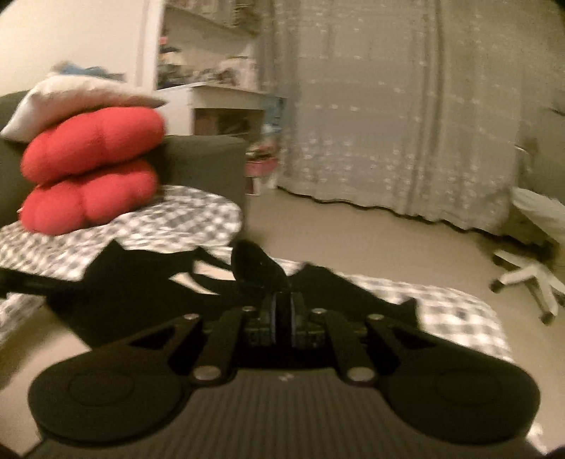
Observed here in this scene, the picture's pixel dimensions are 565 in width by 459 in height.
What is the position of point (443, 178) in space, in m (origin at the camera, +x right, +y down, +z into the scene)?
(0.999, -0.356, 1.407)

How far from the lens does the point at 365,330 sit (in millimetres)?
83

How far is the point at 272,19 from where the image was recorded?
4.697ft

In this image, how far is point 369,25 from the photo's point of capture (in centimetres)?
121.3

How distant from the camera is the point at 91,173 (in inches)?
16.72

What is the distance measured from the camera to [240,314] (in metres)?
0.094

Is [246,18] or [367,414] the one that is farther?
[246,18]

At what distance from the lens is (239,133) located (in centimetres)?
173.7

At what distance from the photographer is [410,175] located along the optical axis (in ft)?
4.923

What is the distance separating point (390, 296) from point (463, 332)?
0.101 m

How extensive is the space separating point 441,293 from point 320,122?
1542mm

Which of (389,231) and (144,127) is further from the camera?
(389,231)

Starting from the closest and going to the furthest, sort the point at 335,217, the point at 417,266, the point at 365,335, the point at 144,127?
the point at 365,335 → the point at 144,127 → the point at 417,266 → the point at 335,217

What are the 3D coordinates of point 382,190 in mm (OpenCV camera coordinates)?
(648, -294, 1632)

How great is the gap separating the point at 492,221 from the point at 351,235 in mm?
1037

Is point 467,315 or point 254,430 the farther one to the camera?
point 467,315

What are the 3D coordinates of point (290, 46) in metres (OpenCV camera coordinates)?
(0.047, -1.299, 1.473)

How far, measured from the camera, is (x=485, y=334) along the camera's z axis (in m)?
0.214

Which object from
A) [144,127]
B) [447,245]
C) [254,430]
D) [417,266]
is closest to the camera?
[254,430]

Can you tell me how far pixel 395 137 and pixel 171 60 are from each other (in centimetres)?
137.4

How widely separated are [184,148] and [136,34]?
1003 mm

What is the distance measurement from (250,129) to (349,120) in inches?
27.35

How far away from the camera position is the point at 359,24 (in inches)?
48.61
